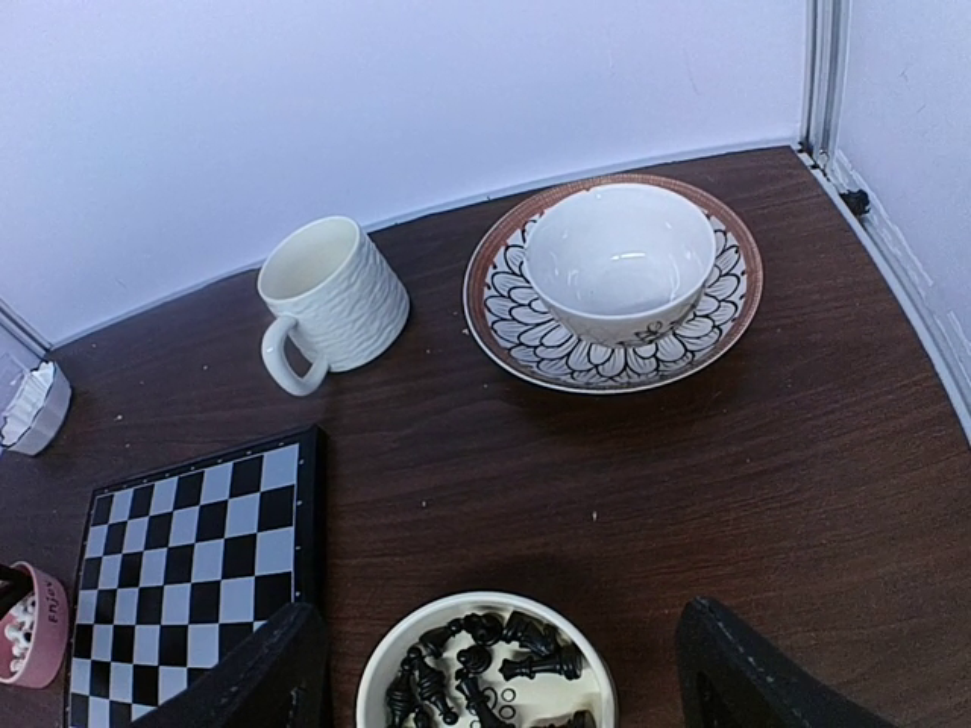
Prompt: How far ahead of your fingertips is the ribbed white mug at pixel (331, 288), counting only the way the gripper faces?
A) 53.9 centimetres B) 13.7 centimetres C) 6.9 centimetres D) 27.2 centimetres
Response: D

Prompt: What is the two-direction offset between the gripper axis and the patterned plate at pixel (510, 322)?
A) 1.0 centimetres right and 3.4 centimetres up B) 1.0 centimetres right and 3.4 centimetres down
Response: B

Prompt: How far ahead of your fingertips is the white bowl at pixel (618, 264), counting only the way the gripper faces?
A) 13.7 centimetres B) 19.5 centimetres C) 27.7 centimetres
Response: C

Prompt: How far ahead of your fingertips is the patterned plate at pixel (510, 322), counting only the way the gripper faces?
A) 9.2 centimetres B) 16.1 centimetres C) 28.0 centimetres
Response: C

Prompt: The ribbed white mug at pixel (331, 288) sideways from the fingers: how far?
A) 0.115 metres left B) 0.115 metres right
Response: A

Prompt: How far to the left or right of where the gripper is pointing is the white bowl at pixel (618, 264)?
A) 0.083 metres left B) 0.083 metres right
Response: B

